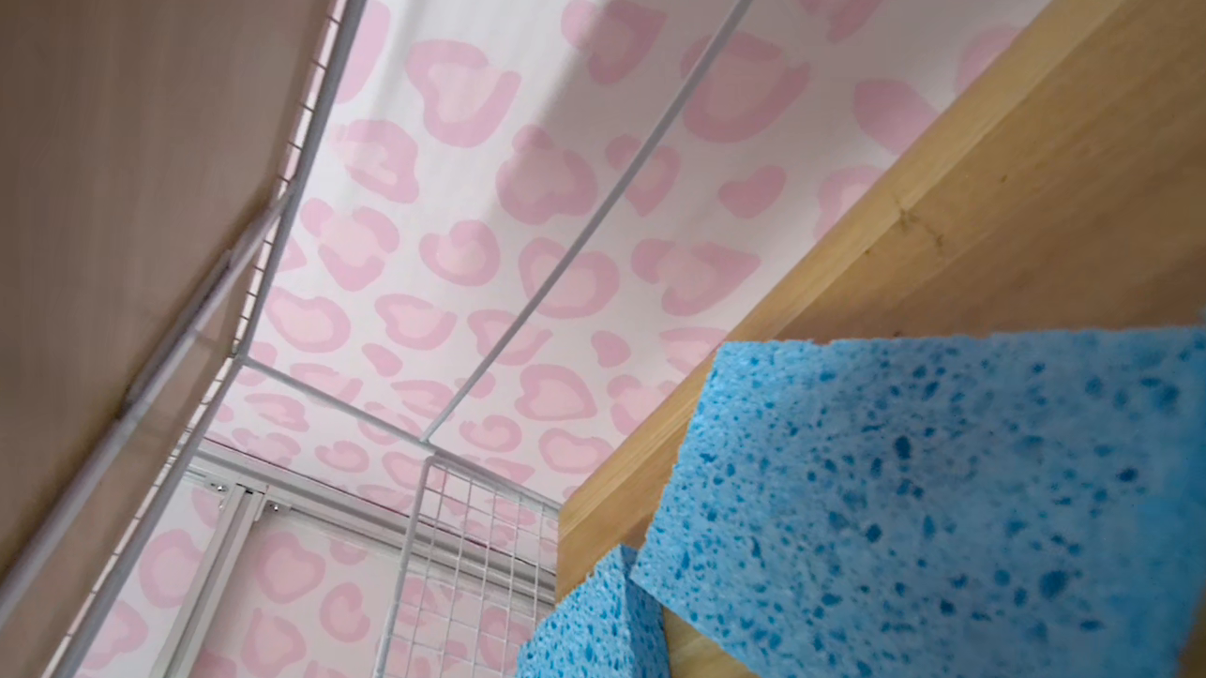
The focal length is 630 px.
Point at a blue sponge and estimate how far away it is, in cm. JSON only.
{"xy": [939, 526], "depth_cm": 11.4}
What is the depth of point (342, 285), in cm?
48.6
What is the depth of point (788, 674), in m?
0.133
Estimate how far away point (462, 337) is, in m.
0.507
